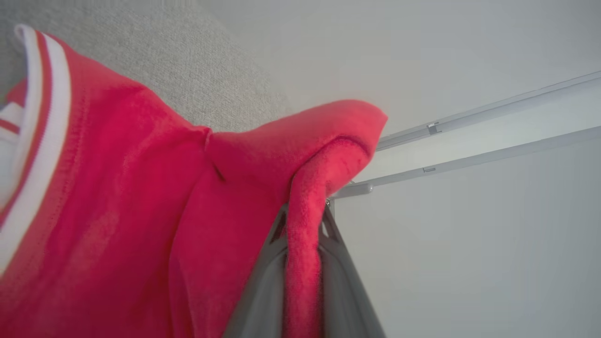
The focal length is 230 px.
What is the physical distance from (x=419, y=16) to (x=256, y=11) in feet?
1.003

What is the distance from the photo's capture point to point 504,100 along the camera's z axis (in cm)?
58.6

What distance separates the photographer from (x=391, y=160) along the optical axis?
2.648ft

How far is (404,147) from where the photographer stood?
789 millimetres

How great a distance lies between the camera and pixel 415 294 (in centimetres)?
66.7

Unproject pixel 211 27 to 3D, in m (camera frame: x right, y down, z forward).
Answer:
(-0.083, -0.150, 0.213)

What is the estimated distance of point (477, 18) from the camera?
0.413m

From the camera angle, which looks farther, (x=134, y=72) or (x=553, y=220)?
(x=553, y=220)

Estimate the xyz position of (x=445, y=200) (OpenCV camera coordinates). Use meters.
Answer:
(0.438, 0.036, 0.697)

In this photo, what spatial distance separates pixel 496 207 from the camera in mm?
612

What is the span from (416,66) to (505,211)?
1.456 feet

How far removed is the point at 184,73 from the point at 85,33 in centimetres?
6.2

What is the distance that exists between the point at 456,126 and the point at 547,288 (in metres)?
0.465

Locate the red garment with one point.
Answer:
(117, 188)

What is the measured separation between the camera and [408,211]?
2.444 ft

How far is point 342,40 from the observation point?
477mm

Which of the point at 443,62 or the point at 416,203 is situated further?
the point at 416,203

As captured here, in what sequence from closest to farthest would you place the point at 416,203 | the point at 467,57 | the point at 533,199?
1. the point at 467,57
2. the point at 533,199
3. the point at 416,203
